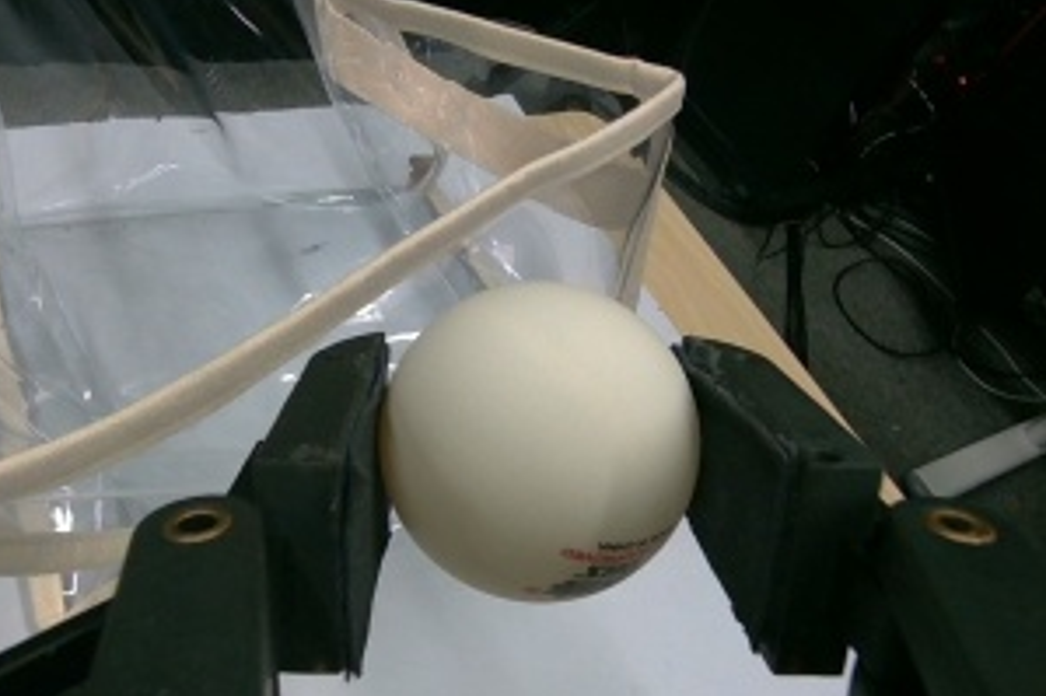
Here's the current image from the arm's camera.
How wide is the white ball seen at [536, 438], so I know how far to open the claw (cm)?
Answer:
3.7 cm
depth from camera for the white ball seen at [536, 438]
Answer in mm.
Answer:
82 mm
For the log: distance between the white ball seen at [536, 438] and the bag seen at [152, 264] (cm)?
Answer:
34.2 cm
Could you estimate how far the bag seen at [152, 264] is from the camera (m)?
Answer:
0.377 m
